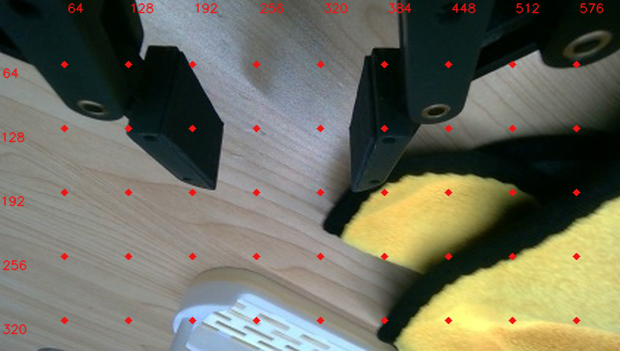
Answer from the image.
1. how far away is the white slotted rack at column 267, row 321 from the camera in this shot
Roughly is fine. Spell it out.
nineteen centimetres
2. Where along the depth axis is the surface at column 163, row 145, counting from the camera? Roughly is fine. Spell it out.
seven centimetres
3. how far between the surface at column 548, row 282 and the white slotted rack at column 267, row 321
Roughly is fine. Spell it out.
fourteen centimetres
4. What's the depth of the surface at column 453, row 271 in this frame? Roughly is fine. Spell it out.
thirteen centimetres
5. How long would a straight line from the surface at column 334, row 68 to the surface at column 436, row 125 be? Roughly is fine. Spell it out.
five centimetres
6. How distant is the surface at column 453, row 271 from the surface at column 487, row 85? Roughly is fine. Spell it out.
seven centimetres
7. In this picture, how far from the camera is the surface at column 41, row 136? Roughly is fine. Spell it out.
fourteen centimetres
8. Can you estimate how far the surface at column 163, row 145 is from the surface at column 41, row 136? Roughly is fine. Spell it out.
eleven centimetres
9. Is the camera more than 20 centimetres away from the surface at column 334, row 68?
no
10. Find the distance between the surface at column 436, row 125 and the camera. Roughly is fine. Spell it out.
twelve centimetres
